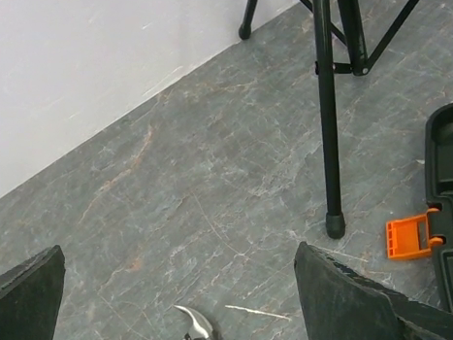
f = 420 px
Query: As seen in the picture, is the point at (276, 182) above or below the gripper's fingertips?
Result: above
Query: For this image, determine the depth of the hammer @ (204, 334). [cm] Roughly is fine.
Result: around 41 centimeters
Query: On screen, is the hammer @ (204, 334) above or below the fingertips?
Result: below
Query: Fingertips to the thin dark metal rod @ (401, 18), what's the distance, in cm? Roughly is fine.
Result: around 42 centimeters
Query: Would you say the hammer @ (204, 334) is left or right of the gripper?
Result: right
